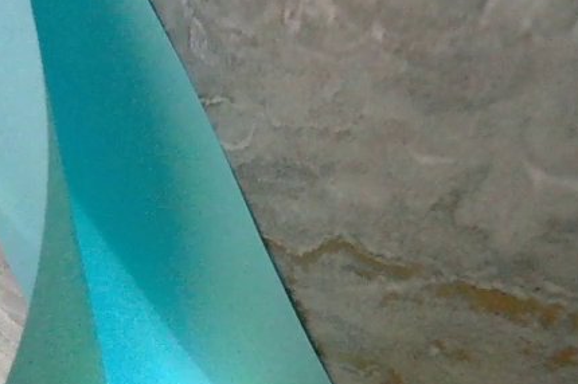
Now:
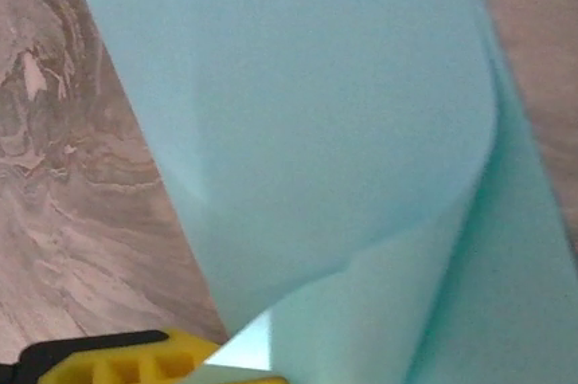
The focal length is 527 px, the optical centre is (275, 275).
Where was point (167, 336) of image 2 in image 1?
moved
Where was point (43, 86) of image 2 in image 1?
out of view
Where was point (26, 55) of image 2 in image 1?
out of view
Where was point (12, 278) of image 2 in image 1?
out of view
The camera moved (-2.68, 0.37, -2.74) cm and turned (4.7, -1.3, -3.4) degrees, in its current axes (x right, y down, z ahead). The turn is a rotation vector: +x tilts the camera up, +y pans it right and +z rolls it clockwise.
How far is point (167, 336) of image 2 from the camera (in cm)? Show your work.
Same point in image 1: it moved, so can't triangulate
Estimated depth ≈ 14.7 cm
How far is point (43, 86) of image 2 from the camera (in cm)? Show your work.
Same point in image 1: out of view, so can't triangulate
Estimated depth ≈ 20.9 cm
